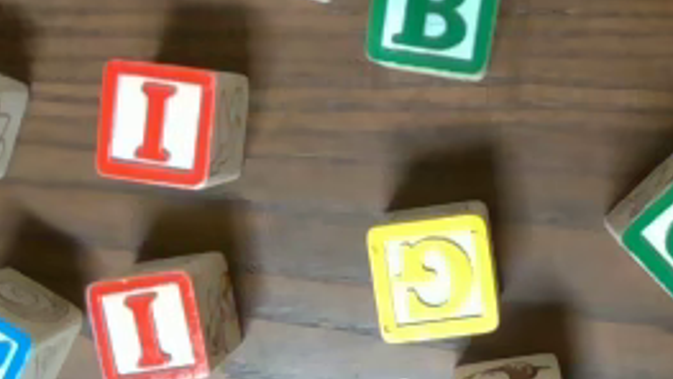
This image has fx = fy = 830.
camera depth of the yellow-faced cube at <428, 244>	20.8 cm.
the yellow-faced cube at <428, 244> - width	3.0 cm.
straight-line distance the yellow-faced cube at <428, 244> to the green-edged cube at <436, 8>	5.8 cm.
